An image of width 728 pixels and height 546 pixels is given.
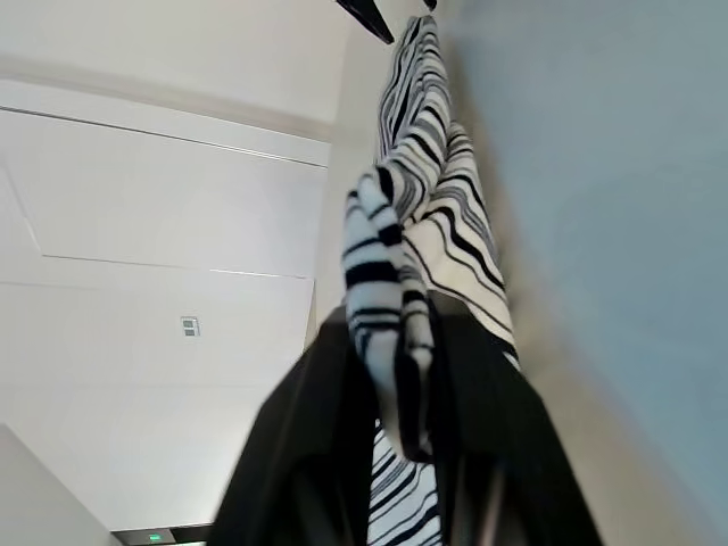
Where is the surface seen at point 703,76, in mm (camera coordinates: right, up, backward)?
(79, 52, -82)

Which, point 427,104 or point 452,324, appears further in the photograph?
point 427,104

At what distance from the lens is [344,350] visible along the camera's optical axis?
0.067 meters

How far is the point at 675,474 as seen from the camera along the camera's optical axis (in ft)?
0.263

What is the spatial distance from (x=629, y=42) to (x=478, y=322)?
0.333ft

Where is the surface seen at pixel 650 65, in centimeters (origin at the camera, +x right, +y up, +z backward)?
(7.6, 6.3, -9.5)

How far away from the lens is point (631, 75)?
0.100 metres

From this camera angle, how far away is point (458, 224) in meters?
0.128

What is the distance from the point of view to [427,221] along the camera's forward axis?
0.126 m

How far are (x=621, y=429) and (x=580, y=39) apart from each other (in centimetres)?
12.7

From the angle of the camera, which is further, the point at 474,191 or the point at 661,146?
the point at 474,191

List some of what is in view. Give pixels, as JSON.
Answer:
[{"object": "small wall plate", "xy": [189, 325]}]

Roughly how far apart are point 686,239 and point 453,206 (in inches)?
2.71

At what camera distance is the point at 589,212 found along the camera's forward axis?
0.109 m

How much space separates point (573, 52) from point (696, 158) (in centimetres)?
6.6

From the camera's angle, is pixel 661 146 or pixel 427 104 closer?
pixel 661 146

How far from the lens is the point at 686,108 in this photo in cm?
8.5

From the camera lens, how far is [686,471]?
78 mm
